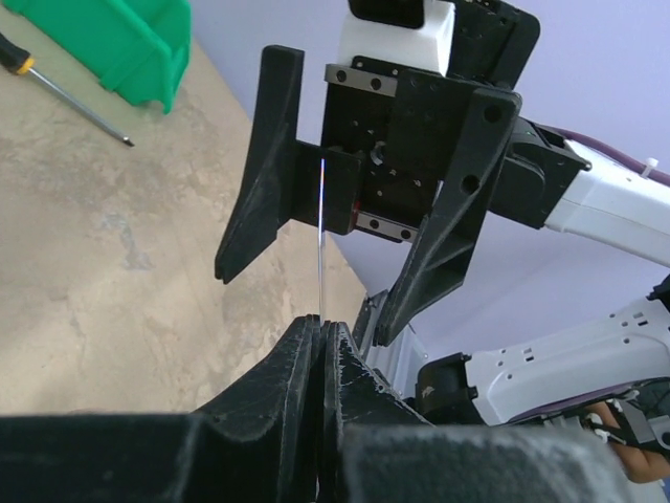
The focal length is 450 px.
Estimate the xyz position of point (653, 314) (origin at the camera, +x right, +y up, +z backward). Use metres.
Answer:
(0.289, -0.057, -0.399)

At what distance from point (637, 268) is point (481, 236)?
0.765 ft

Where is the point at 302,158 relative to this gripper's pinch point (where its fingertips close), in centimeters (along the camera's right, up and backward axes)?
(-1.5, 7.7, -10.8)

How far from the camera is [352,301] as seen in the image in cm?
68.4

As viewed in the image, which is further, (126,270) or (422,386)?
(422,386)

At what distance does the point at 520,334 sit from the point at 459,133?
63.2cm

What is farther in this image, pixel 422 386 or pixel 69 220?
pixel 422 386

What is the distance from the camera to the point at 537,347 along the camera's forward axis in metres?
0.450

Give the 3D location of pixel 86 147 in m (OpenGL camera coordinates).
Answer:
(-0.214, 0.090, -0.391)

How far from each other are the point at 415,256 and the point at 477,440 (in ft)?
0.568

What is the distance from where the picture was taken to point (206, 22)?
2.248 ft

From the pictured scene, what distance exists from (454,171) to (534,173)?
0.121 metres

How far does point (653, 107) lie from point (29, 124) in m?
0.694

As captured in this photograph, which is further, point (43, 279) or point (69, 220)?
point (69, 220)

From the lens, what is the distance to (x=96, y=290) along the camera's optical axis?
1.104 feet

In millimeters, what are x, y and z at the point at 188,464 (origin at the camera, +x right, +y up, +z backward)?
(-10, -15, -32)

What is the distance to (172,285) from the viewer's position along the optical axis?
402mm

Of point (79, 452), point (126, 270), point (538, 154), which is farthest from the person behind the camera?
point (126, 270)

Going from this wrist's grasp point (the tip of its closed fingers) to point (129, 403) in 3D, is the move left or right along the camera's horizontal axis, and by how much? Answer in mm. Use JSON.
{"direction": "left", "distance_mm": 140}

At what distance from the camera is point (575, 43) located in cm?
57.1

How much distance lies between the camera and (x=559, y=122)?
0.609 metres

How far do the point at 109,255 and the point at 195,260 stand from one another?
91 mm

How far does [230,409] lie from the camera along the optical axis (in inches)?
2.95

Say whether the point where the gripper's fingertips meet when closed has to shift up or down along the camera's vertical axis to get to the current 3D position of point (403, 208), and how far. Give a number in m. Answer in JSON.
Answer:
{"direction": "up", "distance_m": 0.050}

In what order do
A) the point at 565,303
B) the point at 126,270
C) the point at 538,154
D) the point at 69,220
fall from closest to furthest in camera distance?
the point at 538,154
the point at 69,220
the point at 126,270
the point at 565,303

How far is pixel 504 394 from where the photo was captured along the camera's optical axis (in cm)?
44.5

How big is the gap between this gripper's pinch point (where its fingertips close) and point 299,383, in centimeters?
5.8
